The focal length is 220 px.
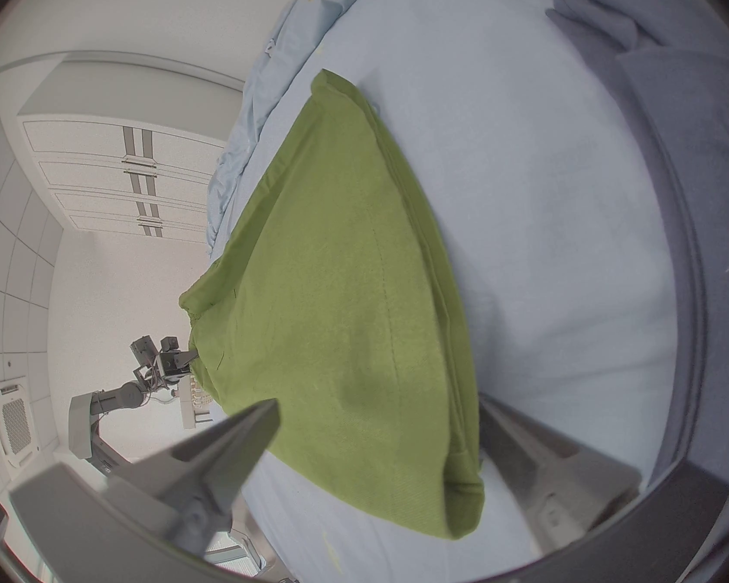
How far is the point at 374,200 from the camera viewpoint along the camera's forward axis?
10.7 cm

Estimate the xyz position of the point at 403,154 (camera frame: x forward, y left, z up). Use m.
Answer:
(0.106, -0.021, 0.072)

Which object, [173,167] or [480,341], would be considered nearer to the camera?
[480,341]

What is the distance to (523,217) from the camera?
0.064 meters

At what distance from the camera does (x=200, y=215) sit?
162.9 centimetres

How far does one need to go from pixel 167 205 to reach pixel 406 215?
7.069ft

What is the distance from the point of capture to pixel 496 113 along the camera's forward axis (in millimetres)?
68

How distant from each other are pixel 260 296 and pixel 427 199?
168mm

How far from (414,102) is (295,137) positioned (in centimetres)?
10.9

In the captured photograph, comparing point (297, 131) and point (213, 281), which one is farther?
point (213, 281)

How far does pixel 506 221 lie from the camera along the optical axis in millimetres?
69

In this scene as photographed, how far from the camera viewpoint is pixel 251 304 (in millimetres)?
212

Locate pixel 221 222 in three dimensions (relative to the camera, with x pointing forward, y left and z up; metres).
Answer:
(0.839, 0.610, 0.294)

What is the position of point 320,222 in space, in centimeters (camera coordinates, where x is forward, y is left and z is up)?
(14.3, 2.9, 4.5)

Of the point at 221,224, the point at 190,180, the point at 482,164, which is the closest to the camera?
the point at 482,164

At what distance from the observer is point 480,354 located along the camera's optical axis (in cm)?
7.3

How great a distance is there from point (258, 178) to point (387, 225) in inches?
14.80

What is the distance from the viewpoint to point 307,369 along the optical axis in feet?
0.415

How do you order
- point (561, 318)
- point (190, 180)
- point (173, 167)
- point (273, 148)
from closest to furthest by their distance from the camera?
point (561, 318)
point (273, 148)
point (173, 167)
point (190, 180)

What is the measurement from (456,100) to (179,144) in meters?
1.536

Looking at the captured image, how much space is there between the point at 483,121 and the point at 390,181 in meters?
0.050

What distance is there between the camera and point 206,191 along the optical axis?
1353mm

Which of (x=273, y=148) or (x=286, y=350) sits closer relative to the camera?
(x=286, y=350)
